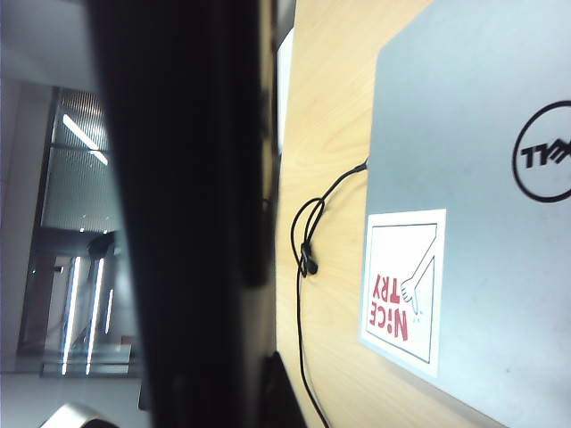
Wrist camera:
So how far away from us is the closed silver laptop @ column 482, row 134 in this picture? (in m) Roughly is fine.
Around 0.2 metres.
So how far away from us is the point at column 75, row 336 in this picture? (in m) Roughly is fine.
Around 4.4 metres.
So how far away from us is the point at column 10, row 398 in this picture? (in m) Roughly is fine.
Around 3.6 metres.
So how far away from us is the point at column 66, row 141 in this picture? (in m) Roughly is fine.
Around 4.4 metres.
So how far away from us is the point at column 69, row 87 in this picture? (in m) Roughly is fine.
Around 4.4 metres.
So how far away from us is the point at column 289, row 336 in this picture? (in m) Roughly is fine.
Around 0.5 metres.
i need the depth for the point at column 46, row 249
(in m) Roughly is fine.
Close to 4.3 metres.
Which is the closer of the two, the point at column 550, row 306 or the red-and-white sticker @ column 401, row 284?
The point at column 550, row 306, I think.
